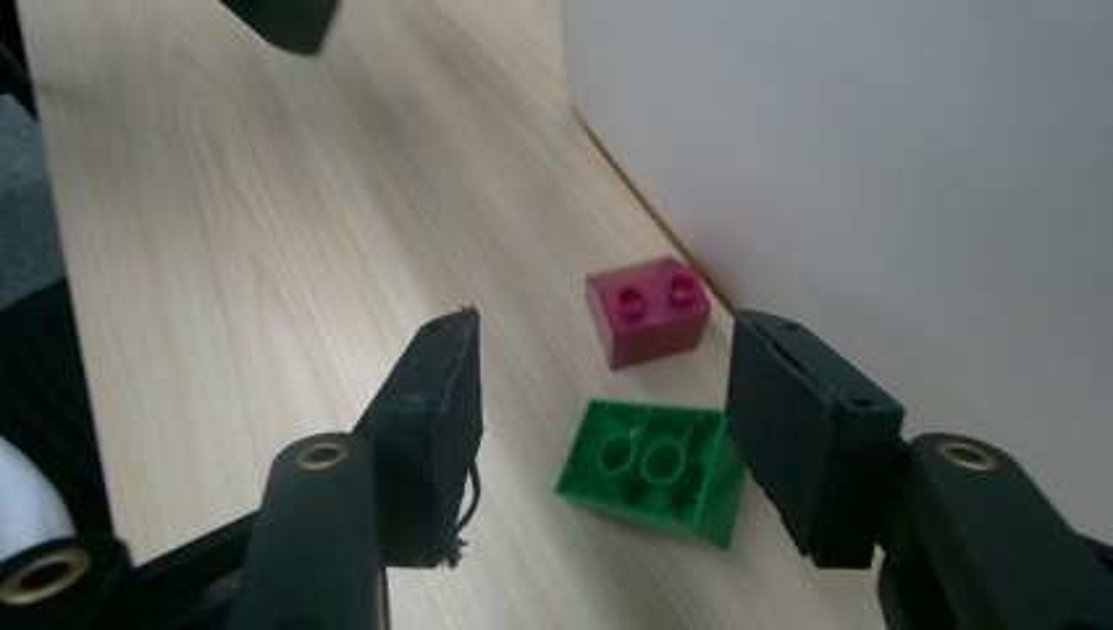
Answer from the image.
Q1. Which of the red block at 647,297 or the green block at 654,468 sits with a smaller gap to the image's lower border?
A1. The green block.

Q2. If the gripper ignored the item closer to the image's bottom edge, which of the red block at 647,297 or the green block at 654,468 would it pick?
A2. The red block.

